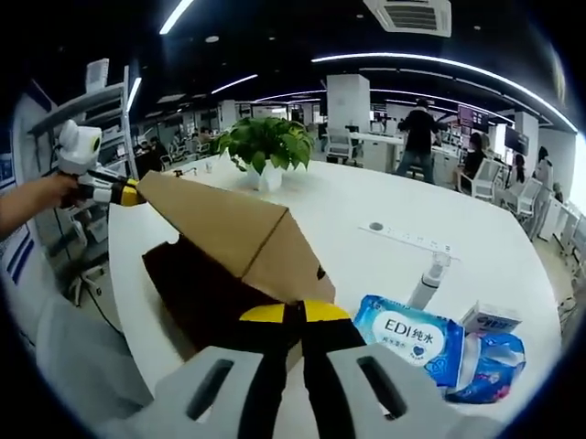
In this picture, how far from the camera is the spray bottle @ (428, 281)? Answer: Around 0.201 m.
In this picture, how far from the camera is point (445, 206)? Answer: Around 0.576 m.
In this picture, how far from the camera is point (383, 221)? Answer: Around 0.506 m.
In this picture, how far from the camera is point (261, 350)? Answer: Around 0.060 m.
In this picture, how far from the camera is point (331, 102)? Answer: Around 4.939 m.
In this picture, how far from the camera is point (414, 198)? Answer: Around 0.640 m.
